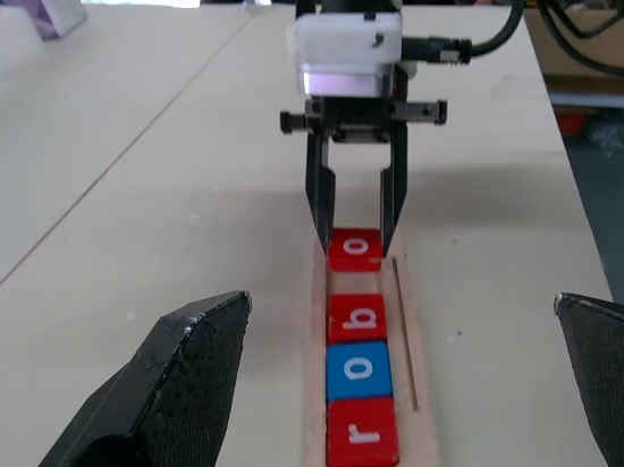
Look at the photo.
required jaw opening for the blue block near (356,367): 3.1 centimeters
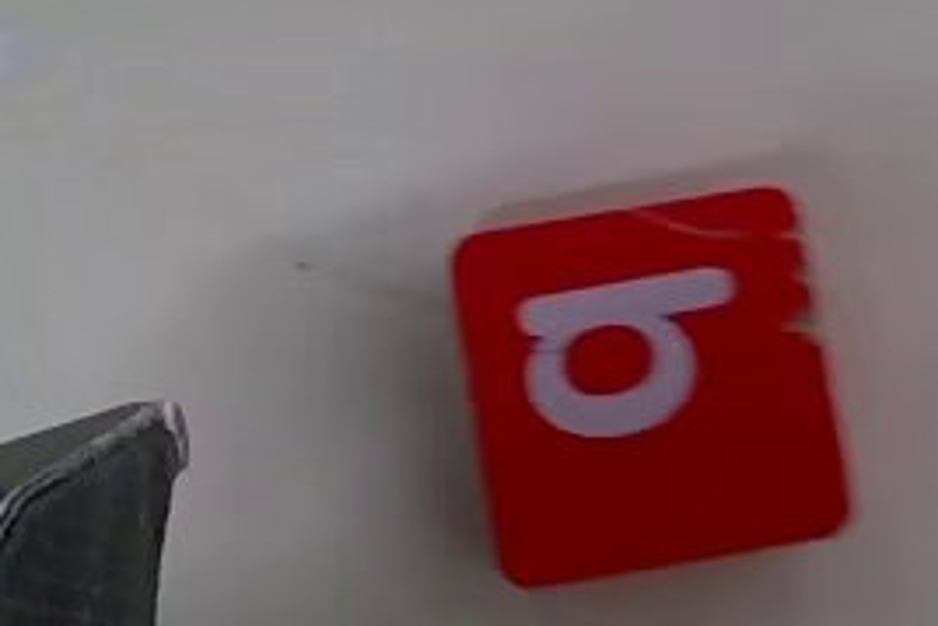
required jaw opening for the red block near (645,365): 2.8 centimeters
